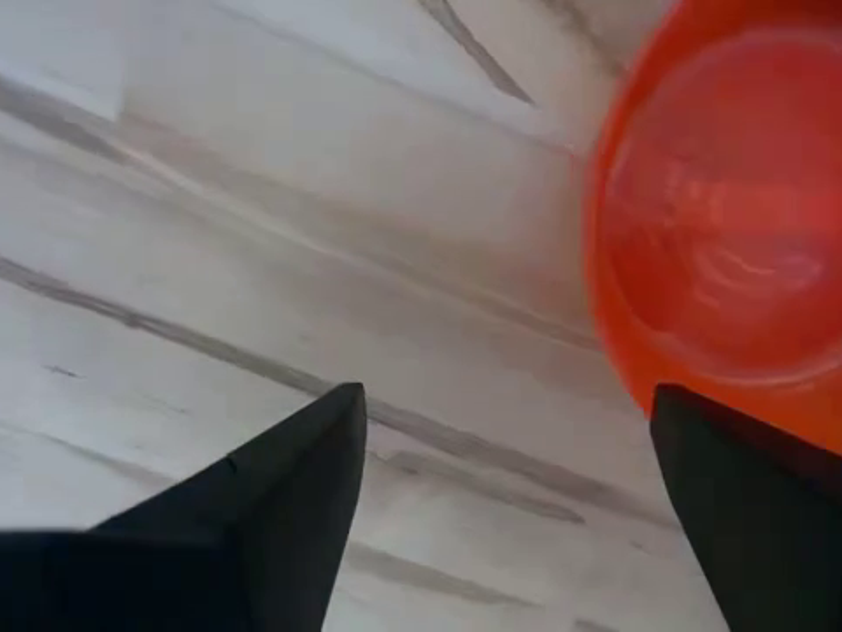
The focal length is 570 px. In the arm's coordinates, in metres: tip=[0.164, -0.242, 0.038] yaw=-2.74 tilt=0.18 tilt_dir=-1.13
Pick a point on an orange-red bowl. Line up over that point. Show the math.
Orange-red bowl: pixel (777, 230)
Where the gripper would land: (500, 356)
Error right in the image ≈ 0.070 m
Error up in the image ≈ 0.034 m
Image right, in the arm's axes = (cos(yaw), sin(yaw)) = (cos(-2.74), sin(-2.74)) = (-0.920, -0.391)
Image up, in the arm's axes = (-sin(yaw), cos(yaw)) = (0.391, -0.920)
Move = error right × image right + error up × image up = 0.070 × (-0.920, -0.391) + 0.034 × (0.391, -0.920) = (-0.051, -0.059) m
Target = tip + move = (0.164, -0.242) + (-0.051, -0.059) = (0.113, -0.301) m
Distance to move = √((-0.051)² + (-0.059)²) = 0.078 m
Lined up before the move (within 0.02 m)? 0.078 ≥ 0.02, so no
